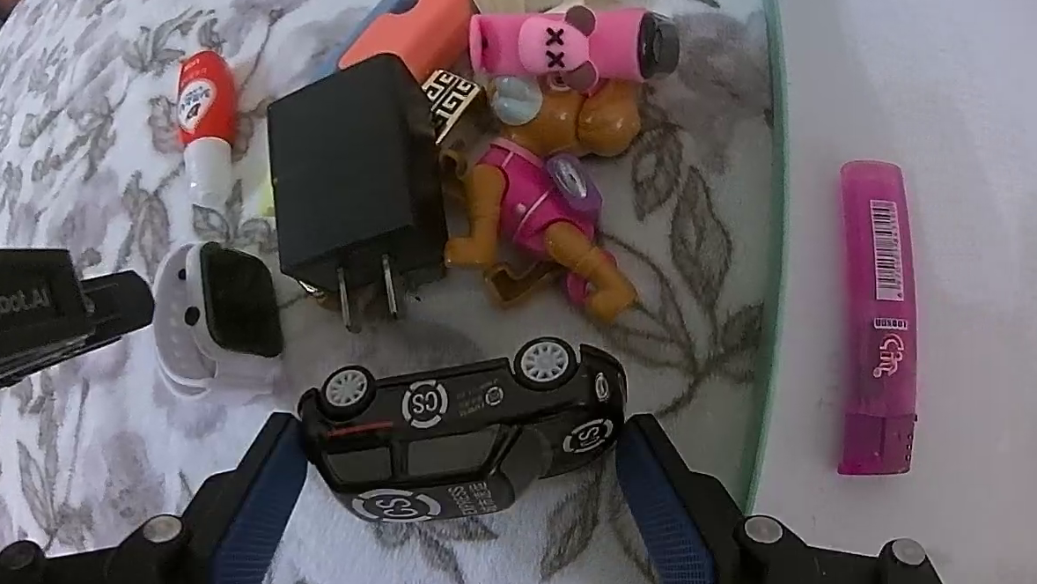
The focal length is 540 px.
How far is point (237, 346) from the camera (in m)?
0.145
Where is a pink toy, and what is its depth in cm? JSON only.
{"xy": [580, 47], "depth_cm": 11.0}
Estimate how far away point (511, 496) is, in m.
0.105
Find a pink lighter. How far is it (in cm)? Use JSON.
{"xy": [878, 417], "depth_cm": 9.4}
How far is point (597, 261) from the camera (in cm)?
12.3
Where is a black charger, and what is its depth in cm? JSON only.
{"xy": [360, 218], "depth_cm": 12.0}
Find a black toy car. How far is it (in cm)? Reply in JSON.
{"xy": [448, 440], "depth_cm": 10.1}
